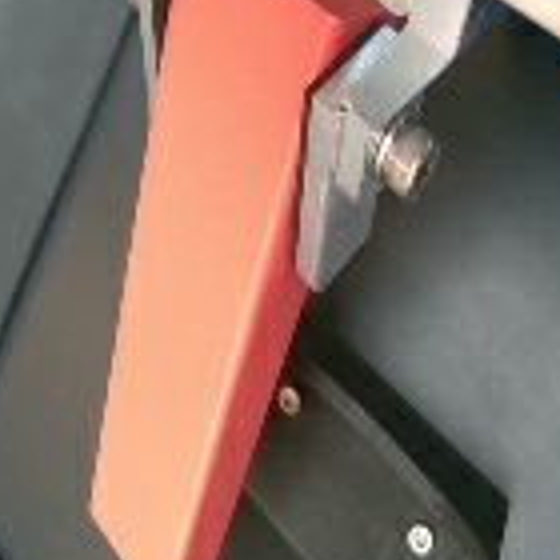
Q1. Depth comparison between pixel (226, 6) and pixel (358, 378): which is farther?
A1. pixel (358, 378)

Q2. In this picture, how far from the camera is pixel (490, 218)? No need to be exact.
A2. 283 mm

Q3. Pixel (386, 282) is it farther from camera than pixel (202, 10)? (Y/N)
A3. Y

